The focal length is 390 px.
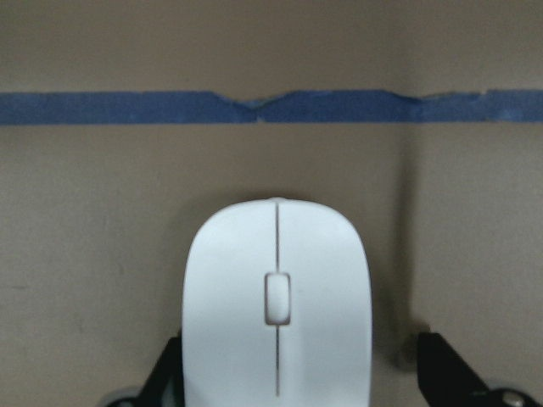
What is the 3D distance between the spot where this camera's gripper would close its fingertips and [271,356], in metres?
0.045

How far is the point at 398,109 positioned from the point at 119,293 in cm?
11.3

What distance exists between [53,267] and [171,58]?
8.2 cm

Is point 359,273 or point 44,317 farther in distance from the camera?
point 44,317

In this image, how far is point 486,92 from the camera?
0.403 feet

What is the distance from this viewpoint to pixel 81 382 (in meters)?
0.146

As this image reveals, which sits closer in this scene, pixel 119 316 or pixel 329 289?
pixel 329 289

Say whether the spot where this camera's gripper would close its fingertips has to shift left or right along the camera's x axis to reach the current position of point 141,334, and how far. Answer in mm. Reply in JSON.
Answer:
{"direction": "left", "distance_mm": 60}

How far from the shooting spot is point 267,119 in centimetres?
12.4

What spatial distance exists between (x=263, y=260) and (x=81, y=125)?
0.072 meters

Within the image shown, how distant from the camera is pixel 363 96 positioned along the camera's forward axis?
12.3cm

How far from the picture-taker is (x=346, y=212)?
0.431 ft

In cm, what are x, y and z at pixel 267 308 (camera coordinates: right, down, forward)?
(-0.3, 3.2, 11.7)

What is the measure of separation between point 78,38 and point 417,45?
0.103 metres

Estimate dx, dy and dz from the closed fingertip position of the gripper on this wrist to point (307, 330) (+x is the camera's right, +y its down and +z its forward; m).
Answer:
(-0.002, -0.021, -0.042)

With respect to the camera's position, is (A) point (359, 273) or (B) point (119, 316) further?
(B) point (119, 316)

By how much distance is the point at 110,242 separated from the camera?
0.436 ft

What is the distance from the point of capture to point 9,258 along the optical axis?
0.134 meters

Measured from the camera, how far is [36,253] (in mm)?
134

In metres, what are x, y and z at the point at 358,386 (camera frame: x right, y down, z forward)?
(0.025, 0.057, 0.121)

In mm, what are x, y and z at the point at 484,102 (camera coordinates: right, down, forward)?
(66, -31, 124)

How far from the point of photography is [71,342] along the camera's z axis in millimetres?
142

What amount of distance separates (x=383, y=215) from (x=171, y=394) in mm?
88

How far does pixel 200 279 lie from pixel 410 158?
77 mm
